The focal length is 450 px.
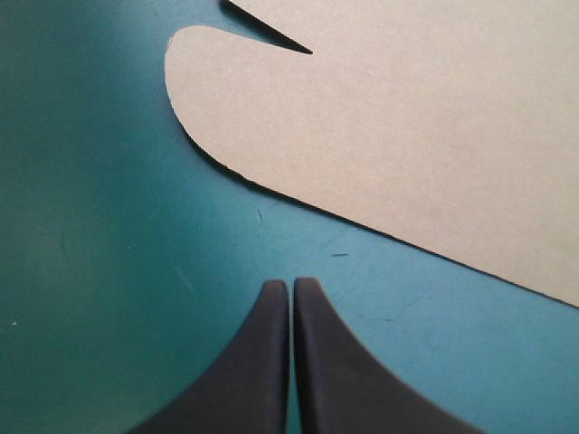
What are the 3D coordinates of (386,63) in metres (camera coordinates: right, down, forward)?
(0.068, -0.089, 0.304)

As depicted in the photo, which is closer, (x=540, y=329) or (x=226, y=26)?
(x=540, y=329)

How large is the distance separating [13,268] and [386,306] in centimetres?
21.5

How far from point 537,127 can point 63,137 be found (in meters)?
0.301

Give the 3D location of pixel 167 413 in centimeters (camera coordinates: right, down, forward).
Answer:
(-1.6, 3.0, 6.3)

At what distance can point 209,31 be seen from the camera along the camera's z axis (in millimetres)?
327

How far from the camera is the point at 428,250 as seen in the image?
251mm

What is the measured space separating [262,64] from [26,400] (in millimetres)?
243

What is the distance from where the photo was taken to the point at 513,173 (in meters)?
0.265

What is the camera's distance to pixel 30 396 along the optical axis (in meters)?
0.235

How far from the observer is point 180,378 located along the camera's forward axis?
0.764 feet

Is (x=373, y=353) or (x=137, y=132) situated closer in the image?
(x=373, y=353)

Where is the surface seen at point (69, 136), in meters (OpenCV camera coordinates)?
(-0.143, -0.039, 0.299)

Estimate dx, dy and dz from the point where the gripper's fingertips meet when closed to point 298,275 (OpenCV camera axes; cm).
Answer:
(0.5, 1.4, 13.1)

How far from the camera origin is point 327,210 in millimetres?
264

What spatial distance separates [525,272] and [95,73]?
0.302m

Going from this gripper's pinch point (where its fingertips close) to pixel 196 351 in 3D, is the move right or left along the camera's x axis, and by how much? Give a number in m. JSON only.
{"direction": "left", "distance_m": 0.049}

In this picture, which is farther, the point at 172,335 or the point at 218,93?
the point at 218,93

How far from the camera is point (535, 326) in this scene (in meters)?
0.231

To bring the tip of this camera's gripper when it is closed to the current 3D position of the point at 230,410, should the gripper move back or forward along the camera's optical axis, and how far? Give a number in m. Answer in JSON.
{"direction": "back", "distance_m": 0.057}

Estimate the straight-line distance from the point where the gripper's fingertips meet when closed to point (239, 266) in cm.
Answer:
13.8

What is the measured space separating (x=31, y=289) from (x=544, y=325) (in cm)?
27.9

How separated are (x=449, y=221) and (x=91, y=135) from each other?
0.761 ft

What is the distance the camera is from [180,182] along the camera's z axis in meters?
0.279

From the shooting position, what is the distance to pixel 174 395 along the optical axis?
23.0 centimetres
